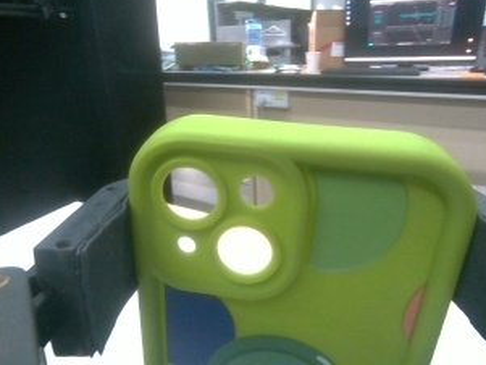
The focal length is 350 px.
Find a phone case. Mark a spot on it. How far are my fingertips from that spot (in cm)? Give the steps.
Where the fingertips would meet: at (279, 192), depth ~ 11.2 cm
Phone case: at (305, 278), depth ~ 8.5 cm
Forward = object depth - fingertip depth = 8.5 - 11.2 = -2.7 cm
Right of the fingertips ~ 0.4 cm
Down from the fingertips ~ 1.9 cm
Total distance = sqrt(forward**2 + right**2 + down**2) = sqrt((-2.7)**2 + 0.4**2 + 1.9**2) = 3.3 cm
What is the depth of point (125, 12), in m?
1.327
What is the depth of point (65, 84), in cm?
135.3
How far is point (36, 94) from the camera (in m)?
1.245
